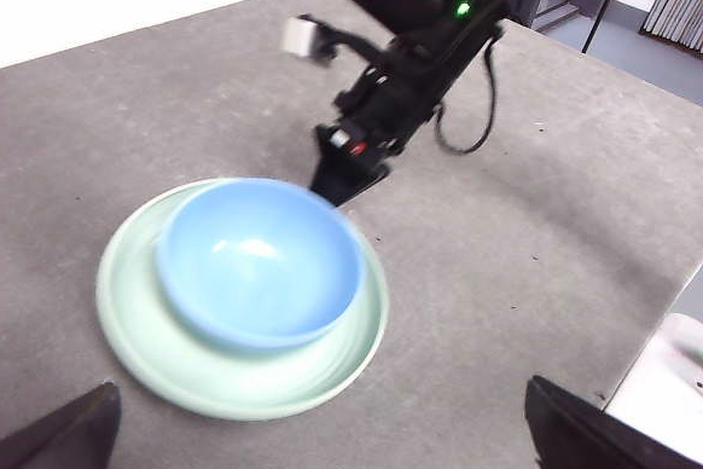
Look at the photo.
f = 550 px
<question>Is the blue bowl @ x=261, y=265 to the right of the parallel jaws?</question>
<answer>no</answer>
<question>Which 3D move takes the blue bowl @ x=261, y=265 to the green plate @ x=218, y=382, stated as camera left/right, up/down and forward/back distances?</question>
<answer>left 22 mm; down 82 mm; back 73 mm</answer>
